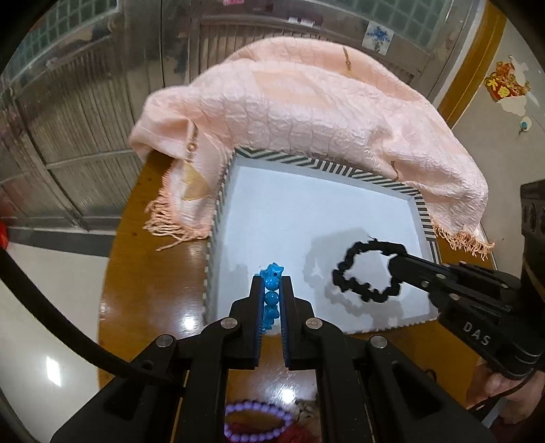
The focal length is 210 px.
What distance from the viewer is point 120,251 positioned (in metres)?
0.215

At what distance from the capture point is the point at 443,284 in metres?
0.102

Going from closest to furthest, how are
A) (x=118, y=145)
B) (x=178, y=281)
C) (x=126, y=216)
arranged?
(x=178, y=281) → (x=126, y=216) → (x=118, y=145)

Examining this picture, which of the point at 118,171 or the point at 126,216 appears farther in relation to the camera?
the point at 118,171

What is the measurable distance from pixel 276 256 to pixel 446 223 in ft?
1.249

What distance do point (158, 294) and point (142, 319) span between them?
0.119 feet

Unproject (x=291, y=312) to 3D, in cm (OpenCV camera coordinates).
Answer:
(0.8, 3.6, 8.4)

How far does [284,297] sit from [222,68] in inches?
14.68

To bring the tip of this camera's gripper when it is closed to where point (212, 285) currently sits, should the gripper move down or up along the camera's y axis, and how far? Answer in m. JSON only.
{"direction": "down", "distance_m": 0.024}

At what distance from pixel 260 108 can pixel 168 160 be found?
0.580 feet

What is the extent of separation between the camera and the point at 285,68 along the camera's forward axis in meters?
0.287

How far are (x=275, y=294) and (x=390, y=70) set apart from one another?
0.646 metres

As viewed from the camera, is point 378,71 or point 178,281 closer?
point 178,281

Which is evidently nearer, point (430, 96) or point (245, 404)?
point (245, 404)

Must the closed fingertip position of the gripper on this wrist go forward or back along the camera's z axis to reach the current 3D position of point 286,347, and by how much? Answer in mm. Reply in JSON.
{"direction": "back", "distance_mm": 61}

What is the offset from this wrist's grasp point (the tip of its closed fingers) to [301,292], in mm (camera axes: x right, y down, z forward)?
(32, 38, 100)

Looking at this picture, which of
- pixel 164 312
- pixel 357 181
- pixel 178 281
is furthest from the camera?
pixel 357 181

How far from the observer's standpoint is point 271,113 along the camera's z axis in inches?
8.99

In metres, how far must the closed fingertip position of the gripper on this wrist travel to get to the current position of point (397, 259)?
0.102

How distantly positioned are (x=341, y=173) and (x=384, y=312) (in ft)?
0.692

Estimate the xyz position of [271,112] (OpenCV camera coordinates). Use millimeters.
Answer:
(-1, -141, 228)

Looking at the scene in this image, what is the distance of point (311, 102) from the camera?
0.776 ft

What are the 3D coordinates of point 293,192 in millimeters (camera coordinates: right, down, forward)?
(28, -52, 293)

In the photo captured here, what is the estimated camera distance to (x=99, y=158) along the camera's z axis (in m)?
0.573

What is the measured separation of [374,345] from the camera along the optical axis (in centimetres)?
6.0

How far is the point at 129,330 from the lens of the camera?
6.82 inches

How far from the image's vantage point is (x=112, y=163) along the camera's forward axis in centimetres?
61.0
